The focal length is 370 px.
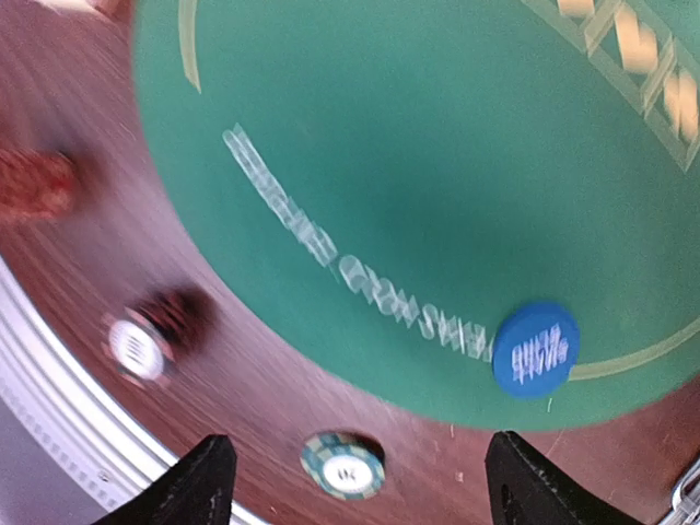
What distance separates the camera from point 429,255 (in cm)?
16.4

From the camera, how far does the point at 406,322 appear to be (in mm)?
170

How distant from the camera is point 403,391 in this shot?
0.176 m

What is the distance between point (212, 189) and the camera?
0.549 feet

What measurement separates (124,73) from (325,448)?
237 mm

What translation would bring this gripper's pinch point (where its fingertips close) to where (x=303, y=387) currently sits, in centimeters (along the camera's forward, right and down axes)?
(9.1, -2.8, 1.1)

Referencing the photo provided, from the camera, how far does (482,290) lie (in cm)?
16.5

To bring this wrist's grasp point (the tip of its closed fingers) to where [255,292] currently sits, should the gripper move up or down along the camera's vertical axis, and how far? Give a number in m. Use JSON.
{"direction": "up", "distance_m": 0.039}

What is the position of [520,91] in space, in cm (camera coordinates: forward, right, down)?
(14.9, 7.6, -7.8)

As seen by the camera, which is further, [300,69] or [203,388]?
[203,388]

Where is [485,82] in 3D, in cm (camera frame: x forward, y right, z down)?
(14.9, 5.9, -8.1)

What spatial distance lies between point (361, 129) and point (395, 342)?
9.9 centimetres

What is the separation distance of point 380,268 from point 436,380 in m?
0.063

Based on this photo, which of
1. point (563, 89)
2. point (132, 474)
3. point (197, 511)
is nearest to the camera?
point (197, 511)

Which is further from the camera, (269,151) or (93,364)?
(93,364)

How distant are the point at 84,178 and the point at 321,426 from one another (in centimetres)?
19.7

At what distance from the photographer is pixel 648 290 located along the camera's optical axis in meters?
0.158

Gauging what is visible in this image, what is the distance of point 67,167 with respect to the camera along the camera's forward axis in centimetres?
17.0

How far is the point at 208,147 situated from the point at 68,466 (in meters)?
0.290

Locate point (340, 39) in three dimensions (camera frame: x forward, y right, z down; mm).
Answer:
(151, -7, -102)

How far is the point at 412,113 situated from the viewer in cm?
15.5

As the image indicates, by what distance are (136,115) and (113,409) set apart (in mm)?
187

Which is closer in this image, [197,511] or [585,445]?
[197,511]

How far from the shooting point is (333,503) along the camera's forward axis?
19.6 centimetres

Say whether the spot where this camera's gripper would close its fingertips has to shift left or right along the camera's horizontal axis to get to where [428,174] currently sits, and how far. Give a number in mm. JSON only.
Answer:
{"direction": "right", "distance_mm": 30}

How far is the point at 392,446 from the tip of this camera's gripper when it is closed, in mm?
106

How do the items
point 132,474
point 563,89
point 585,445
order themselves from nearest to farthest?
1. point 563,89
2. point 585,445
3. point 132,474
